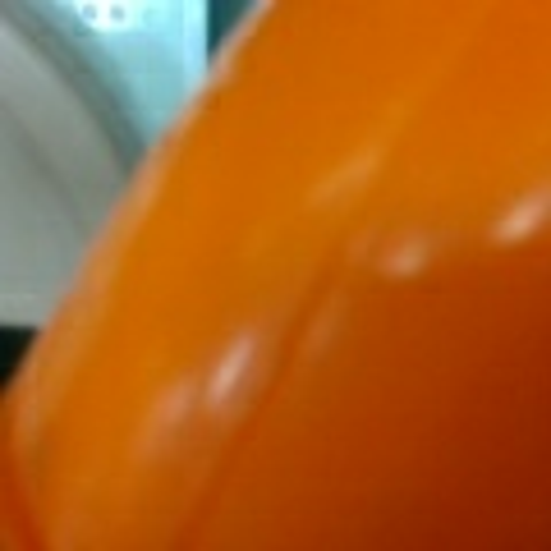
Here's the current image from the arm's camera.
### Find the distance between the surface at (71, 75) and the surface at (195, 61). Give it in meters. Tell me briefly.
About 0.024 m, straight-line.

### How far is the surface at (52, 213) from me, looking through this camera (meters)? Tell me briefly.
Roughly 0.134 m.

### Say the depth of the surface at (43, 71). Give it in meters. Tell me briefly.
0.119 m from the camera.

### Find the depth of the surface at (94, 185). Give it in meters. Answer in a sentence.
The camera is 0.129 m from the surface at (94, 185).

